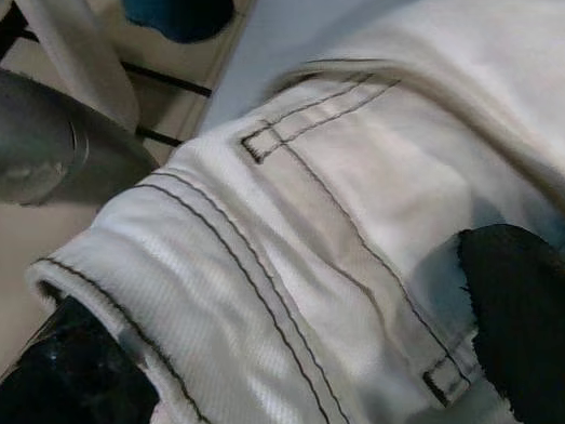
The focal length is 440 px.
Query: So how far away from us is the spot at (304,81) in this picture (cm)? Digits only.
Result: 11.4
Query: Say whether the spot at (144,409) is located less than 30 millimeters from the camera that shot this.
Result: No
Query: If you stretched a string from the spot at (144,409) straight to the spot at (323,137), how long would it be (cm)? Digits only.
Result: 6.6
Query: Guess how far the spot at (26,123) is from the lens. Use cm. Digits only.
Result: 34.7
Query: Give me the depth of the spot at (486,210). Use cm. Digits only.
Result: 10.0
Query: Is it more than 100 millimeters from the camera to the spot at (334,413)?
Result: No
